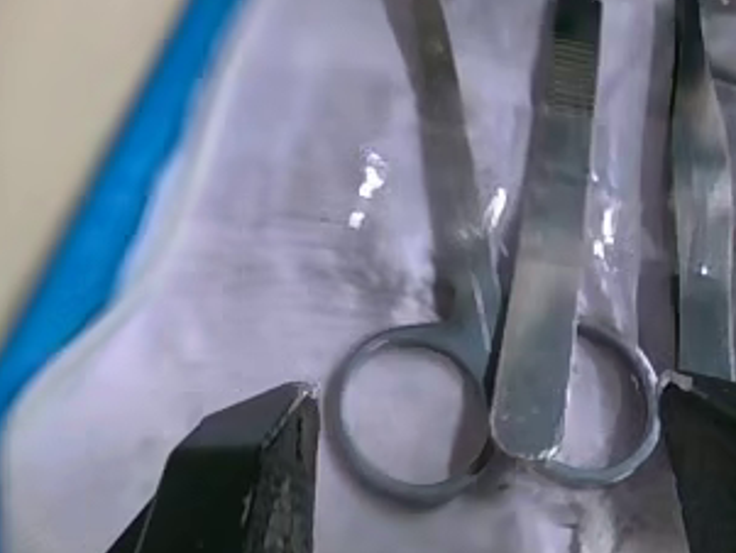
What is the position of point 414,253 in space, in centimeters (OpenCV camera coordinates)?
(0.7, -0.3, 14.5)

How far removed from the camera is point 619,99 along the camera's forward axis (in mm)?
167

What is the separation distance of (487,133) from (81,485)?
0.275ft

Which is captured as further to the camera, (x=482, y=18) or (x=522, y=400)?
(x=482, y=18)

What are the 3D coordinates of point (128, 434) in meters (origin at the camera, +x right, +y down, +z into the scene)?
(-0.033, 0.022, 0.132)

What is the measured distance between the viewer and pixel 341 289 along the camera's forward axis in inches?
5.57

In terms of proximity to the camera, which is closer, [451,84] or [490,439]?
[490,439]

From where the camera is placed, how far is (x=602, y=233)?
0.149 metres

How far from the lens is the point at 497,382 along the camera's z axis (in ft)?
0.424

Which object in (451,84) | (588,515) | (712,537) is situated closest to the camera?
(712,537)

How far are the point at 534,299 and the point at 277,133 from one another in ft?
0.179

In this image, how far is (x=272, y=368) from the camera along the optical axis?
0.445 feet

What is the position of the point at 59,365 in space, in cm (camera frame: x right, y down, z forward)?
(-4.3, 1.3, 13.7)

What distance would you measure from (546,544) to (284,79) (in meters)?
0.094

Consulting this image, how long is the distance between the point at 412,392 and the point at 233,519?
0.065m

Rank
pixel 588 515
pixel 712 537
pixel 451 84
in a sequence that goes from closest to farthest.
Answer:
pixel 712 537
pixel 588 515
pixel 451 84

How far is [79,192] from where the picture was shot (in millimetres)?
165

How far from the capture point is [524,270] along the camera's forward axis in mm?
139

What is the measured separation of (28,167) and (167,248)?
4.0 centimetres

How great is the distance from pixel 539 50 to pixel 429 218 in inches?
1.80

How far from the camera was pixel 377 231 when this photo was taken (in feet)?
0.484

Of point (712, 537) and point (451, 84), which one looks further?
point (451, 84)

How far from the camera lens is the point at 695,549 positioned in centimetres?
9.1
